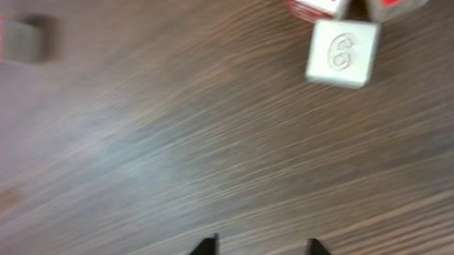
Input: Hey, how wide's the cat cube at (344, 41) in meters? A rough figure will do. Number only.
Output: 0.03
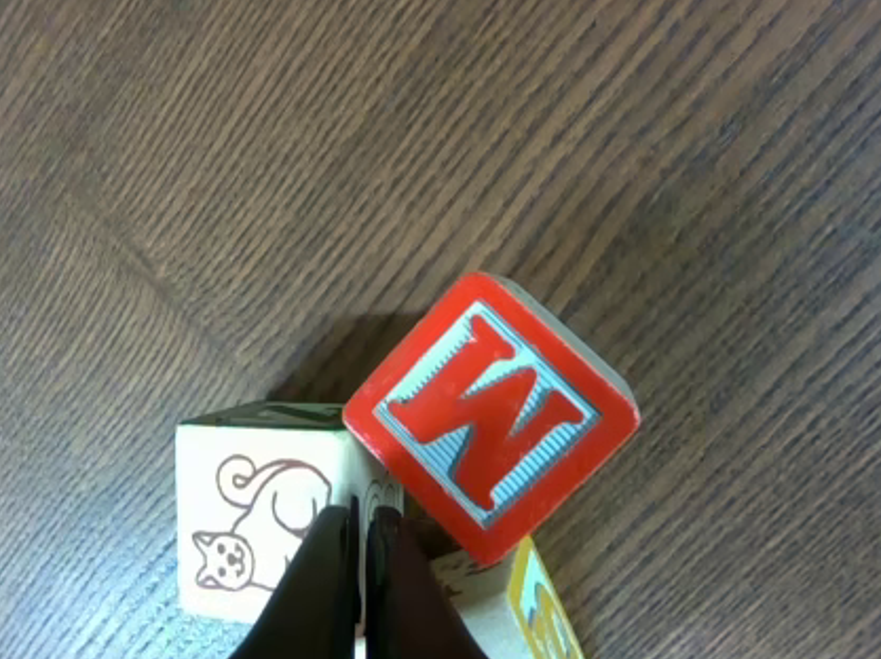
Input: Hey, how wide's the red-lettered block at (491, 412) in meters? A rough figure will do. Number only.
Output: 0.03
